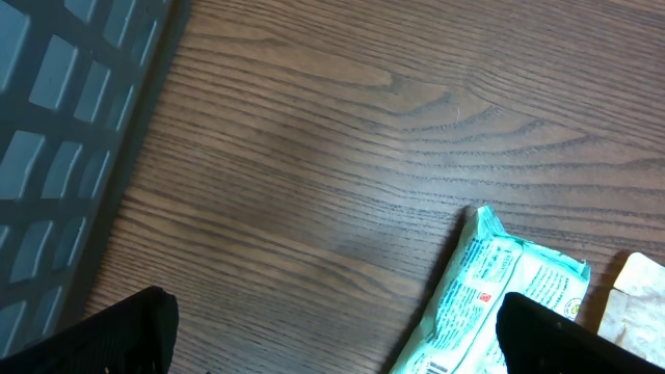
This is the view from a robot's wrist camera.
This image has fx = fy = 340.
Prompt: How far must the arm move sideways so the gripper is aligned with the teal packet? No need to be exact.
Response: 91 millimeters right

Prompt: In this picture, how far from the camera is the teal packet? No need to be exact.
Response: about 183 millimeters

